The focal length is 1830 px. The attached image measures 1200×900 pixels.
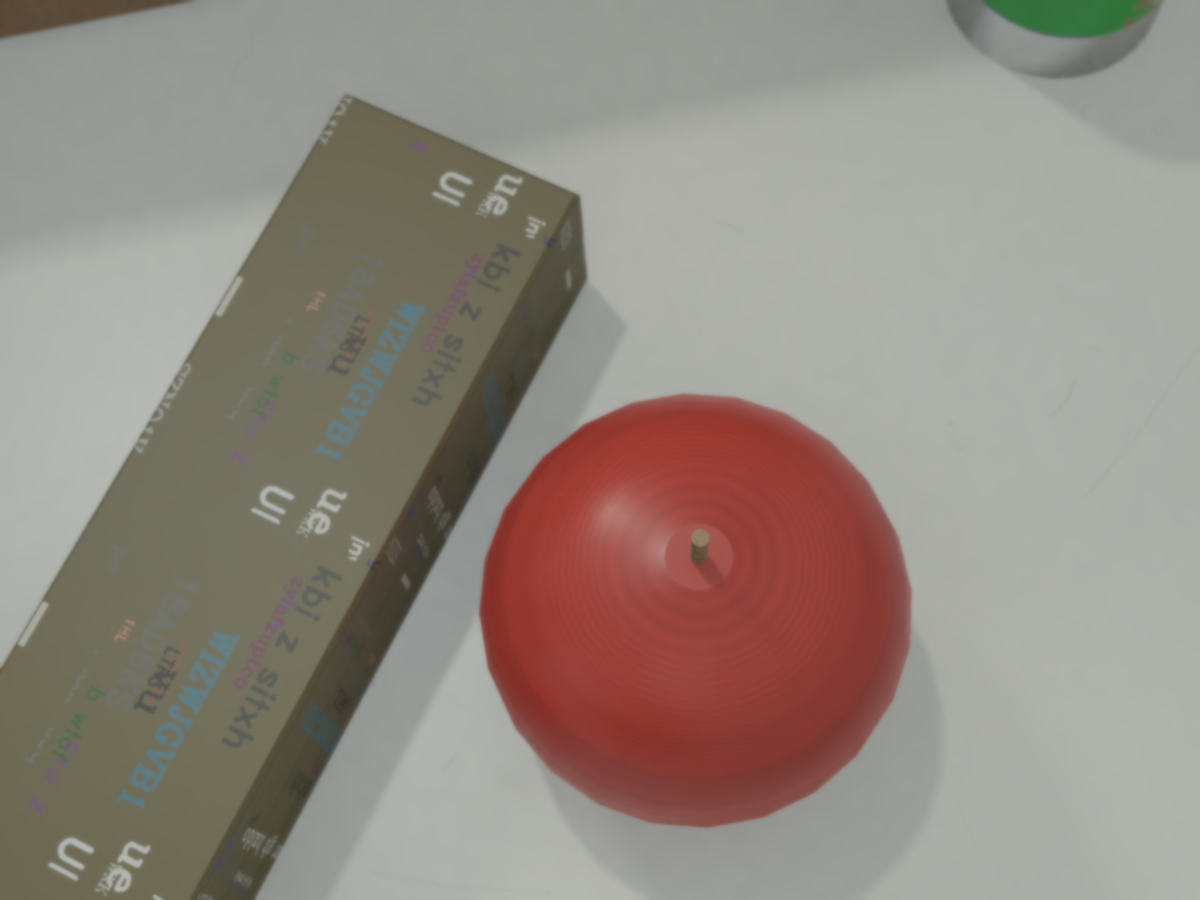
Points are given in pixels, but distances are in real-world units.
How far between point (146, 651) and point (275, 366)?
0.168 ft

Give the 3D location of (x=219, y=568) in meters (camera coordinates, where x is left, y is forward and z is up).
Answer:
(0.061, 0.293, -0.019)

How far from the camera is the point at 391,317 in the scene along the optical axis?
0.306 metres

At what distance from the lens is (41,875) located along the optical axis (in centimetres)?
27.8

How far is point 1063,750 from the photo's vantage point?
316mm

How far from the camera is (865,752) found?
31.7 cm

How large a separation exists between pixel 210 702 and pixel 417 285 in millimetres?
77

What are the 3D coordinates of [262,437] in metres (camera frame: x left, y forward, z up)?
(0.055, 0.300, 0.002)

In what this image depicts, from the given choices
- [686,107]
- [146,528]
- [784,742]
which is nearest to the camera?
[784,742]

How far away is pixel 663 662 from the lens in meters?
0.261

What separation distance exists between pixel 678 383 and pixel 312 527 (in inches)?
3.14

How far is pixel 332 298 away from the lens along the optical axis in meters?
0.307

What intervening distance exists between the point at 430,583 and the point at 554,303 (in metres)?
0.055

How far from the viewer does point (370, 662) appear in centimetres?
31.6

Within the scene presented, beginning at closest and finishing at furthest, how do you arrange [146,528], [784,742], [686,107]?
[784,742] < [146,528] < [686,107]

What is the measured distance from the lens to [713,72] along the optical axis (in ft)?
1.181

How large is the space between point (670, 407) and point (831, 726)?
5.4 cm

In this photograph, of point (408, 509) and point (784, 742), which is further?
point (408, 509)

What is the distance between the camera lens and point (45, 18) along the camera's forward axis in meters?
0.362

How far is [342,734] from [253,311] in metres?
0.075

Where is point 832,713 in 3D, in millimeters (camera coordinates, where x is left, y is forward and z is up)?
(-34, 268, -39)

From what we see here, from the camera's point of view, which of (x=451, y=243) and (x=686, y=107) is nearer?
(x=451, y=243)
